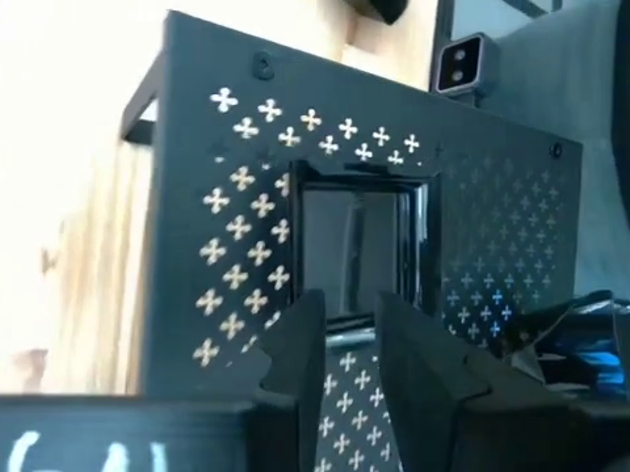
Question: How far back from the lens is pixel (565, 264)?
a. 36.8 cm
b. 15.4 cm
c. 23.8 cm
d. 10.0 cm
Answer: c

Question: Find which of pixel (250, 54) and pixel (341, 399) lies farther from the camera.
a. pixel (250, 54)
b. pixel (341, 399)
Answer: b

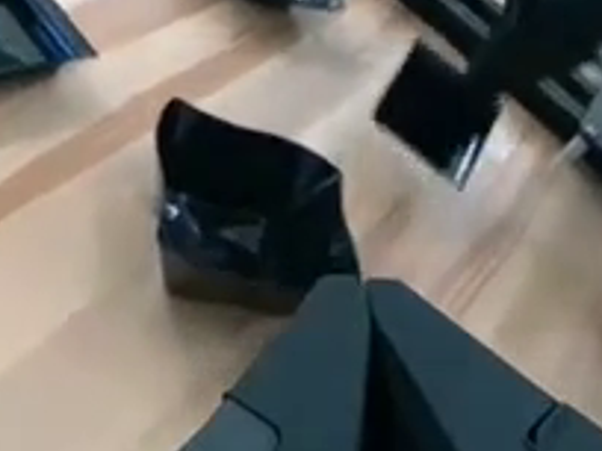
Question: How far back from the lens is pixel (296, 440)?
a. 6.8 cm
b. 70.1 cm
c. 32.2 cm
d. 14.8 cm
Answer: a

Question: Find which of pixel (370, 116) and pixel (464, 310) lies farther from the camera.
a. pixel (464, 310)
b. pixel (370, 116)
Answer: b

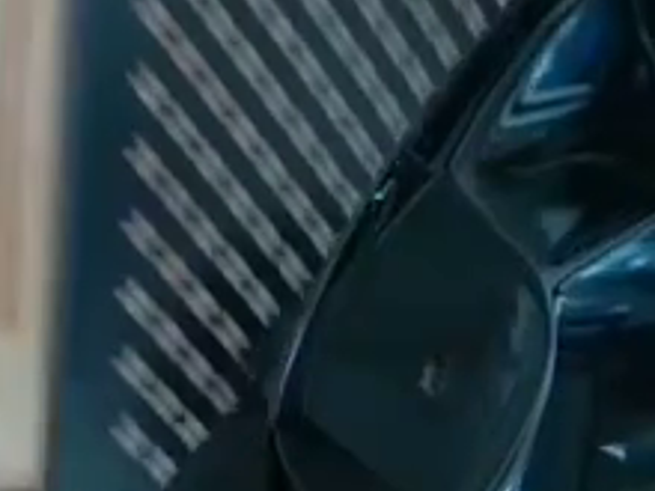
Question: How far back from the lens is pixel (34, 444)?
a. 142.0 cm
b. 36.7 cm
c. 18.7 cm
d. 72.2 cm
Answer: b

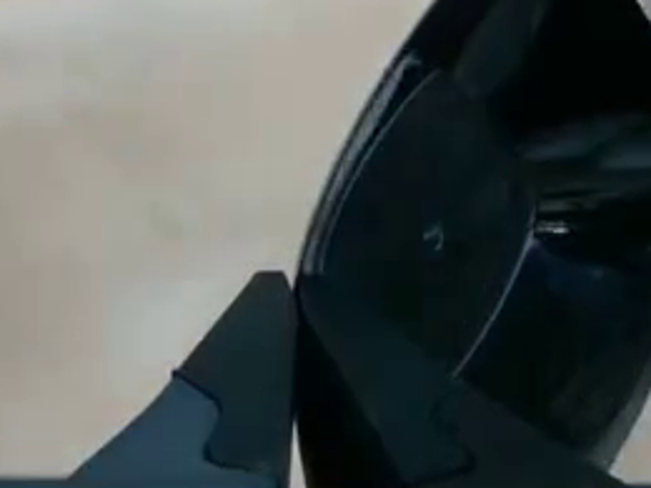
Question: How far back from the lens is pixel (28, 153)?
a. 101.7 cm
b. 25.1 cm
c. 50.6 cm
d. 12.5 cm
Answer: b

